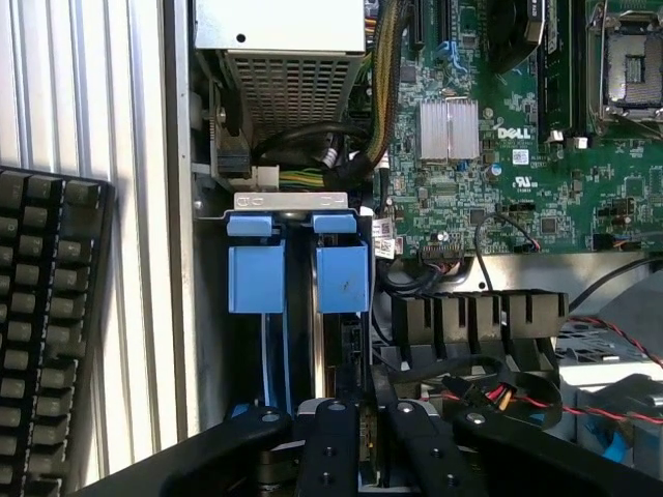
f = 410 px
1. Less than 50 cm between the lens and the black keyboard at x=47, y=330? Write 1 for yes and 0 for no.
1
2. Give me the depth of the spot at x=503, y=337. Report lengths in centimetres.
23.9 cm
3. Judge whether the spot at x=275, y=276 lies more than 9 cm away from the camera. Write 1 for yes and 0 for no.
1
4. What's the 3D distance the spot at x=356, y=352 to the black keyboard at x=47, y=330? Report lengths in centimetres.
22.8 cm
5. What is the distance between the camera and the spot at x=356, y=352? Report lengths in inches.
6.7 in
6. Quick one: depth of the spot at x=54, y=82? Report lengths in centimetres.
30.1 cm
